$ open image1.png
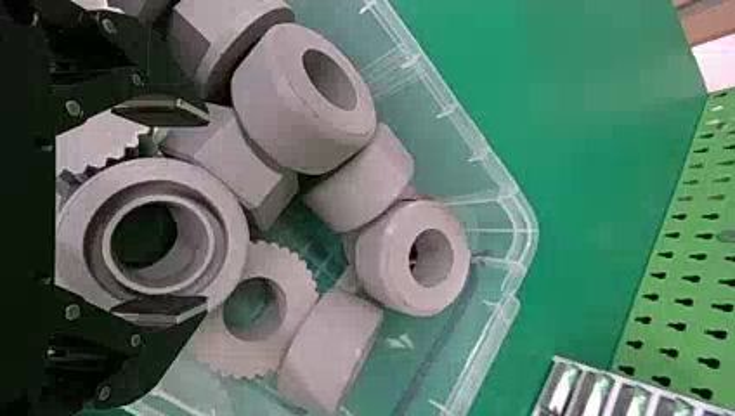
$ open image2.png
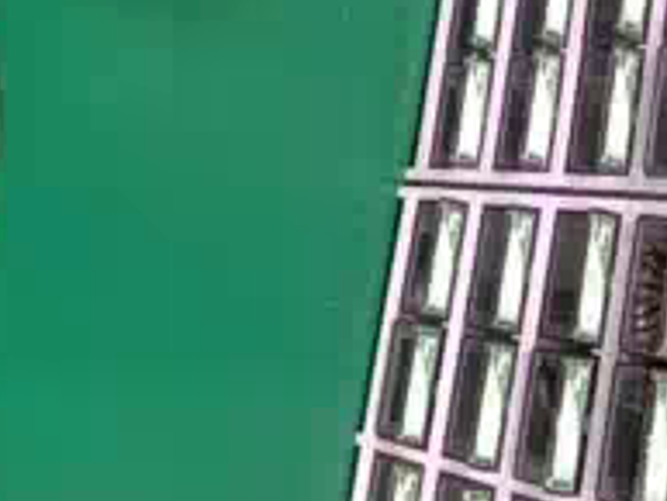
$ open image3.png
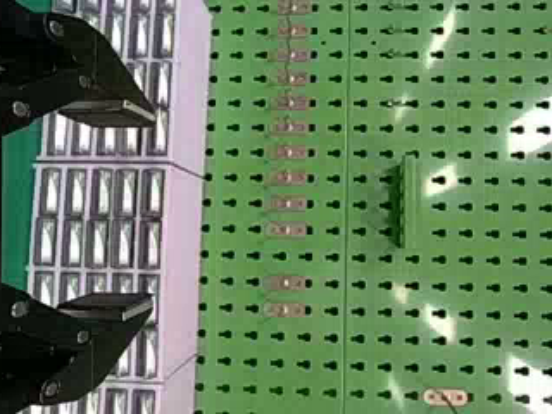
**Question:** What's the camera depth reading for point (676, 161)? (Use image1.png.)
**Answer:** 32.0 inches

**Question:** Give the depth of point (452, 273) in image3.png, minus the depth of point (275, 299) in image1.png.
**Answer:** 13.2 inches

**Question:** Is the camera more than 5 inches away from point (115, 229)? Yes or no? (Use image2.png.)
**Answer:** yes

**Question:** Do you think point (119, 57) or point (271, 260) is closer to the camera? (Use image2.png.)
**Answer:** point (119, 57)

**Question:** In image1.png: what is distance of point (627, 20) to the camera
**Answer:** 28.1 inches

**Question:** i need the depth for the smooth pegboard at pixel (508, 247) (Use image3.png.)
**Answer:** 25.3 inches

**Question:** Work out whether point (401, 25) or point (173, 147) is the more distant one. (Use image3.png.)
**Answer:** point (401, 25)

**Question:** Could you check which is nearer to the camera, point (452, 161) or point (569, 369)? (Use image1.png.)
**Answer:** point (452, 161)

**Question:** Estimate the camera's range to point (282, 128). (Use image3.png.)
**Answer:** 28.7 inches

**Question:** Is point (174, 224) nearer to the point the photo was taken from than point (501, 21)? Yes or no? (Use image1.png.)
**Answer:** yes

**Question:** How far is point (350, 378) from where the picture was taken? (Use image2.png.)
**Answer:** 18.5 inches

